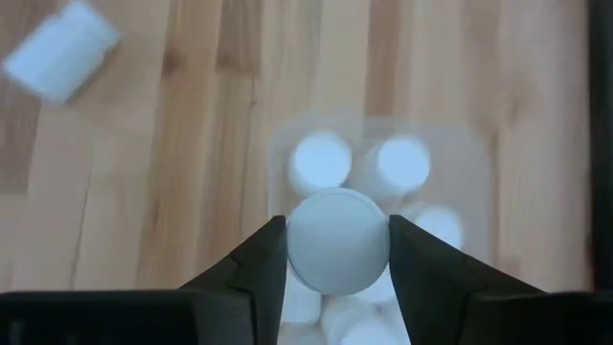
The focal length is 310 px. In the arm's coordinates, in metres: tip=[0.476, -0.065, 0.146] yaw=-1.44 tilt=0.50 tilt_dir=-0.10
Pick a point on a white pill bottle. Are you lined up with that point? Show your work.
White pill bottle: at (337, 241)
Where the gripper would land: (337, 227)
Offset right in the image ≈ -0.002 m
Offset up in the image ≈ -0.004 m
Image right, in the arm's axes = (cos(yaw), sin(yaw)) = (cos(-1.44), sin(-1.44)) = (0.130, -0.991)
Image up, in the arm's axes = (-sin(yaw), cos(yaw)) = (0.991, 0.130)
Move = offset right * image right + offset up * image up = -0.002 * (0.130, -0.991) + (-0.004) * (0.991, 0.130) = (-0.004, 0.001) m
Target = tip + move = (0.476, -0.065) + (-0.004, 0.001) = (0.472, -0.064) m
Distance to move = sqrt((-0.004)^2 + 0.001^2) = 0.004 m
Lined up (within 0.02 m)? 0.004 < 0.02, so yes
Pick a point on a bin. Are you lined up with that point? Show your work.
Bin: at (480, 152)
Where the gripper would land: (337, 227)
Offset right in the image ≈ 0.168 m
Offset up in the image ≈ 0.062 m
Image right, in the arm's axes = (cos(yaw), sin(yaw)) = (cos(-1.44), sin(-1.44)) = (0.130, -0.991)
Image up, in the arm's axes = (-sin(yaw), cos(yaw)) = (0.991, 0.130)
Move = offset right * image right + offset up * image up = 0.168 * (0.130, -0.991) + 0.062 * (0.991, 0.130) = (0.083, -0.158) m
Target = tip + move = (0.476, -0.065) + (0.083, -0.158) = (0.559, -0.223) m
Distance to move = sqrt(0.083^2 + (-0.158)^2) = 0.178 m
Lined up (within 0.02 m)? 0.178 >= 0.02, so no
